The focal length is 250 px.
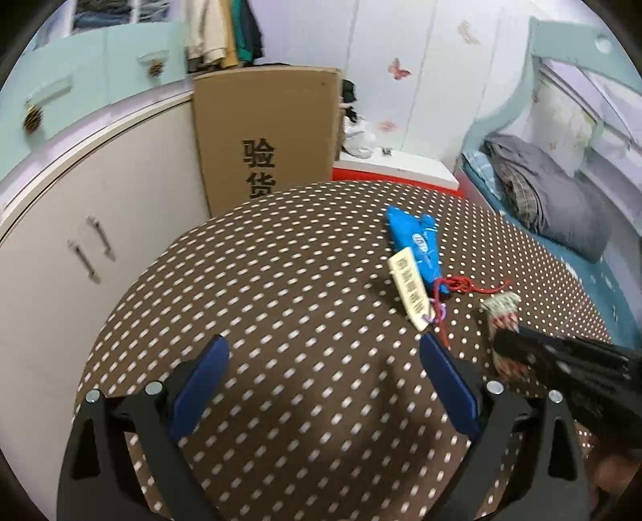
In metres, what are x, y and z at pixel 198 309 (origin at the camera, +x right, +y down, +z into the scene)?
(-0.085, 0.029, 0.151)

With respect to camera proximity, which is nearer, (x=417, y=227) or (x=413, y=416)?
(x=413, y=416)

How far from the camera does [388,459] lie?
0.098m

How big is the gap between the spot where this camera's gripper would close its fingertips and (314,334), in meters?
0.021

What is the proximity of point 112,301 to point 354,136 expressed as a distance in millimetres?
1166

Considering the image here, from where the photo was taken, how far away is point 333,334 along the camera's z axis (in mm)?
150

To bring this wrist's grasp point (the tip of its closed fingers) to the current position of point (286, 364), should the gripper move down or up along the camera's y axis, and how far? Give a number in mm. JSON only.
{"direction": "down", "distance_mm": 21}

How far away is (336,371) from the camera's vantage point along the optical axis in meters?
0.134

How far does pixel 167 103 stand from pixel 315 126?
44.2 centimetres

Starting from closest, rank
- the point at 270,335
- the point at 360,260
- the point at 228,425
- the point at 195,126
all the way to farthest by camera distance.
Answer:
1. the point at 228,425
2. the point at 270,335
3. the point at 360,260
4. the point at 195,126

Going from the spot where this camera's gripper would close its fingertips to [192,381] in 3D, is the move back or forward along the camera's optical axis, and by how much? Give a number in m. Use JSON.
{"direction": "back", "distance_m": 0.057}

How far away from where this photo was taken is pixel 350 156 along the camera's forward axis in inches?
44.47

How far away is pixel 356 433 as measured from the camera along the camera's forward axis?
0.109 metres

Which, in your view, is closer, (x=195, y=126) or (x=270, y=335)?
(x=270, y=335)

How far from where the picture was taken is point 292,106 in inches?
22.85

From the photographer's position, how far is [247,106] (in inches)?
22.83

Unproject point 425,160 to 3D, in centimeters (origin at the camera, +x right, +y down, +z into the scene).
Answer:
(60.6, -63.6, 127.1)

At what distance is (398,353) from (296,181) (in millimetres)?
727

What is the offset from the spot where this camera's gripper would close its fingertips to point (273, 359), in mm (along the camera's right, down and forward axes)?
(-29, 19, 5)

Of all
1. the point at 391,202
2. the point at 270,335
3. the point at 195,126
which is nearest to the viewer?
the point at 270,335

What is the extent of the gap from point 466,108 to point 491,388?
62.03 inches

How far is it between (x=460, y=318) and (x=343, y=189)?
18.4cm

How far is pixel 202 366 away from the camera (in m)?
0.083

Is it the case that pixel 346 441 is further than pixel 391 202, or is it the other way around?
pixel 391 202

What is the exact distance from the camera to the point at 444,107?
1063 millimetres

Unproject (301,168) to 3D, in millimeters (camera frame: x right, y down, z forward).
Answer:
(-69, -315, 739)

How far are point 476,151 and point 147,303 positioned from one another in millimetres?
1628
